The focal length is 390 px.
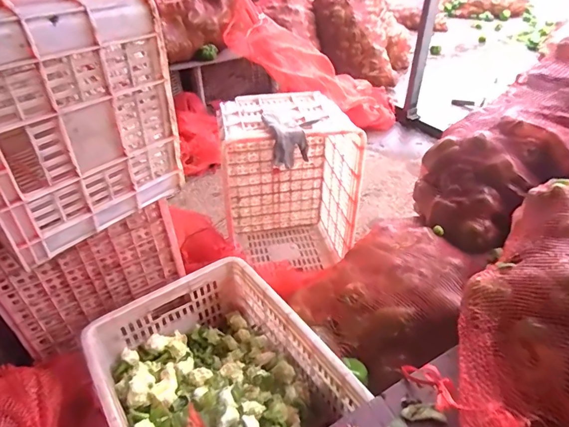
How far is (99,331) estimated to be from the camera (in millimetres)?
754

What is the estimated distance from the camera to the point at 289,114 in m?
1.030

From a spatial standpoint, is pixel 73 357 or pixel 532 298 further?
pixel 73 357

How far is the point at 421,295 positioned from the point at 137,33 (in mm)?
676

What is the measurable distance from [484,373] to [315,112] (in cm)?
72.8

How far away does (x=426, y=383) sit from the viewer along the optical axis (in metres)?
0.549

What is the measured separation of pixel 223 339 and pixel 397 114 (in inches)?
63.96

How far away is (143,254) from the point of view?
32.71 inches

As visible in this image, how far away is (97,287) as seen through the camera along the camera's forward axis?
0.810 meters

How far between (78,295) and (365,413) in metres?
0.602

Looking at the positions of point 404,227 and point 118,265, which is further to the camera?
point 404,227

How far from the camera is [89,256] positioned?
0.767m

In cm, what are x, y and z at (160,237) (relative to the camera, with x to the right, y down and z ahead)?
(-26.6, 5.1, 82.9)

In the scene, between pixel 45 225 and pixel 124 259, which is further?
pixel 124 259

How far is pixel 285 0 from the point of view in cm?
223.1

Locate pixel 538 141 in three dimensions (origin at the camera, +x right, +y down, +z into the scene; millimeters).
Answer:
(545, -154, 830)

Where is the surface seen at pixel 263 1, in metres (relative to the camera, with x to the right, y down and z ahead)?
(-0.132, -1.300, 2.377)

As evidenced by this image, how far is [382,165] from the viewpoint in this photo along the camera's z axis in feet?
5.584

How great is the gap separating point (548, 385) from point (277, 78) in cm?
176.3

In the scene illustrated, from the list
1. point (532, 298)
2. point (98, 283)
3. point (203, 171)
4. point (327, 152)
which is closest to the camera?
point (532, 298)

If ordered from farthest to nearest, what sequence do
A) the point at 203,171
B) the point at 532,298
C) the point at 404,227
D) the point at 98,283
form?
the point at 203,171, the point at 404,227, the point at 98,283, the point at 532,298

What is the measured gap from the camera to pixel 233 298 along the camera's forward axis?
963mm

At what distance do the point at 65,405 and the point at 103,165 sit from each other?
0.457 metres
